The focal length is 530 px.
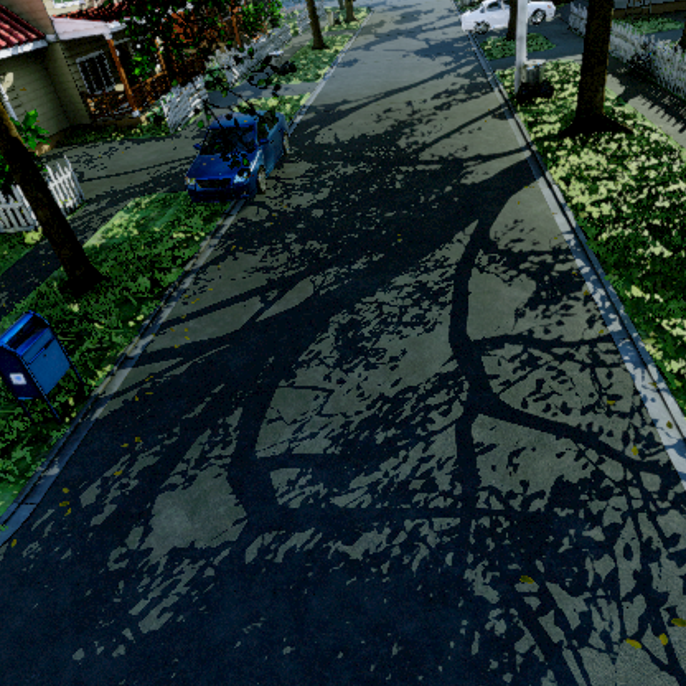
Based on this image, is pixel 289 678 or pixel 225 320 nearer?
pixel 289 678

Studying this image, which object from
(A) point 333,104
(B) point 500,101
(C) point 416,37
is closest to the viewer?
(B) point 500,101

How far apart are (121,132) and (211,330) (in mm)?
14266

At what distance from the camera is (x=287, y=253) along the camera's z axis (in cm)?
987

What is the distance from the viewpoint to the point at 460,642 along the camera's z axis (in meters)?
4.23

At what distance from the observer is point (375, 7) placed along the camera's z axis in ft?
153

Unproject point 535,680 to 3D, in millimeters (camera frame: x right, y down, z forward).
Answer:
(1387, 2408, 3960)

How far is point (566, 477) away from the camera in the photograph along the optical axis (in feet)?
17.1

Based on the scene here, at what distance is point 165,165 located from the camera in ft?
49.7

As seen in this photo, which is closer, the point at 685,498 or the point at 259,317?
the point at 685,498

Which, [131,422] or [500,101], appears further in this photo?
[500,101]

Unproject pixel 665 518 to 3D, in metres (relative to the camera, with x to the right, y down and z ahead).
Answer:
(2.85, 1.53, 4.74)

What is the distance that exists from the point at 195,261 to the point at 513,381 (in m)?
6.59

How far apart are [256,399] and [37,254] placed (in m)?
7.57

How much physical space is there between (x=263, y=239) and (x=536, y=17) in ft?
77.5

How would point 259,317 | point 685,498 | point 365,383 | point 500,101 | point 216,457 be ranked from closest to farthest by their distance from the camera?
1. point 685,498
2. point 216,457
3. point 365,383
4. point 259,317
5. point 500,101

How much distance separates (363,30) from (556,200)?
30818 millimetres

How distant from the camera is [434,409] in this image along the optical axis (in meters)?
6.17

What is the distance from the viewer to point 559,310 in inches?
286

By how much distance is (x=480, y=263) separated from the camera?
8.57m

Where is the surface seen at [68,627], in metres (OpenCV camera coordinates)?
(-2.39, 2.45, 4.82)

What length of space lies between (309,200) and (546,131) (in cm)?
654

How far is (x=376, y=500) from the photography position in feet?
17.5
